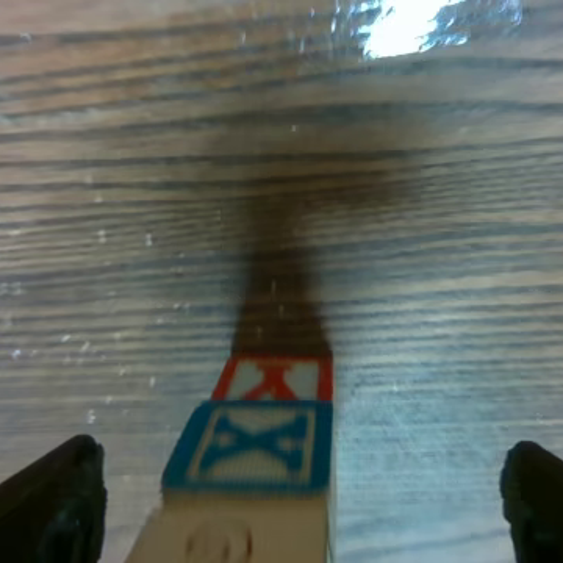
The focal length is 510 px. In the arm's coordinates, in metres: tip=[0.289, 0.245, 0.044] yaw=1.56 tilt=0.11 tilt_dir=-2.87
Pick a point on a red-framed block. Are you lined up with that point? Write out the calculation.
Red-framed block: pixel (263, 377)
Spot straight below the gripper: (315, 465)
Gap right in the picture ≈ -0.015 m
Gap up in the picture ≈ -0.004 m
Picture right, in the arm's axes = (cos(yaw), sin(yaw)) = (cos(1.56), sin(1.56)) = (0.011, 1.000)
Picture up, in the arm's axes = (-sin(yaw), cos(yaw)) = (-1.000, 0.011)
Move = gap right × picture right + gap up × picture up = -0.015 × (0.011, 1.000) + (-0.004) × (-1.000, 0.011) = (0.004, -0.015) m
Target = tip + move = (0.289, 0.245) + (0.004, -0.015) = (0.293, 0.230) m
Distance to move = √(0.004² + (-0.015)²) = 0.016 m
Lined up (within 0.02 m)? 0.016 < 0.02, so yes
